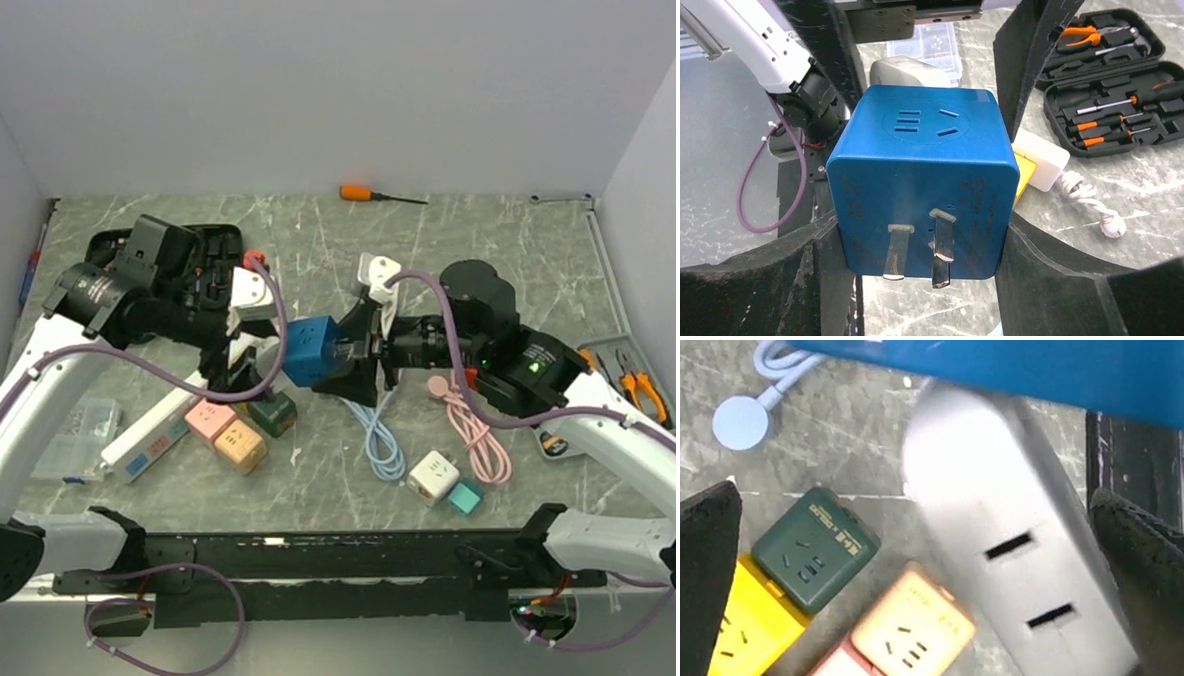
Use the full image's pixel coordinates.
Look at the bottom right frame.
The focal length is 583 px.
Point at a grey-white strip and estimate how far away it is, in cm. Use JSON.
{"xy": [1016, 549], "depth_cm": 8.1}
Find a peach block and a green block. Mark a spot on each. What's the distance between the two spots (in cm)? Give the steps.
Peach block: at (914, 635), depth ~ 34.3 cm
Green block: at (815, 554), depth ~ 34.7 cm
Gap in the image plane ~ 7.6 cm
Depth gap = 34.7 - 34.3 = 0.4 cm
Distance = sqrt(gap in the image plane**2 + depth gap**2) = sqrt(7.6**2 + 0.4**2) = 7.6 cm
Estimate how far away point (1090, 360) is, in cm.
7.2
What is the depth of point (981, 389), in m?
0.08
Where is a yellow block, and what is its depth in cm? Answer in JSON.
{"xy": [761, 620], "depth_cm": 33.3}
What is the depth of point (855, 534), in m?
0.35
